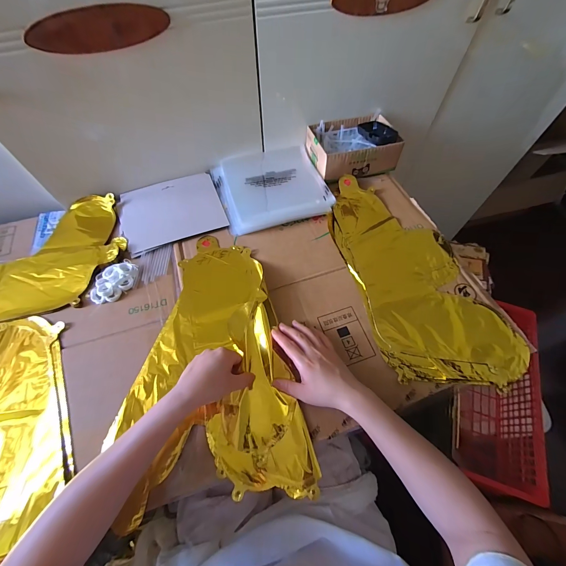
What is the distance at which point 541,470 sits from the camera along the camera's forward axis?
0.61m

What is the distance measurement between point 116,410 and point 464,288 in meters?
0.61

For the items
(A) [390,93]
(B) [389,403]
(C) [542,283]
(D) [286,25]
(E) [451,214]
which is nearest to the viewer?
(B) [389,403]

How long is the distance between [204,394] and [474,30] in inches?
33.22

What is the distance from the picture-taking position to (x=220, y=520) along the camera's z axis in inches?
17.75

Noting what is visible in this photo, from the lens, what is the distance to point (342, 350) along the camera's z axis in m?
0.45

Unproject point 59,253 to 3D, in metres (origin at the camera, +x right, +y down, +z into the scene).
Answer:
(-0.436, -0.057, 0.537)

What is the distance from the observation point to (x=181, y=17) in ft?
1.41

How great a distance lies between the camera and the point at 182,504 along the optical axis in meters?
0.48

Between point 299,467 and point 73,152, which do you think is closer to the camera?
point 299,467

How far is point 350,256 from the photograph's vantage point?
530mm

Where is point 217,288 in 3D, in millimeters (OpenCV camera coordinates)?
(-117, 11, 496)

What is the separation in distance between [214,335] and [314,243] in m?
0.26

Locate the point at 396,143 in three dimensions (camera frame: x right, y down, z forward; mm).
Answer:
(244, -302, 594)

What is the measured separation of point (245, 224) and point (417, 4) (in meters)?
0.51

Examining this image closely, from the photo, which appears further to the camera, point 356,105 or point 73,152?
point 356,105

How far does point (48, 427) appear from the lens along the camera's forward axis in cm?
38.5

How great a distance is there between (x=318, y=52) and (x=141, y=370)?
695mm

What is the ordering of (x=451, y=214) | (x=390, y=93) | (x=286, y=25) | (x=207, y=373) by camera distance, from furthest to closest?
(x=451, y=214), (x=390, y=93), (x=286, y=25), (x=207, y=373)

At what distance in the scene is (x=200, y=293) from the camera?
49.2 cm

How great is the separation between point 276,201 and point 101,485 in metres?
0.51

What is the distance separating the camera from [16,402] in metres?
0.40

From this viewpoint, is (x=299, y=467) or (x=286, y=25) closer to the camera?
(x=299, y=467)
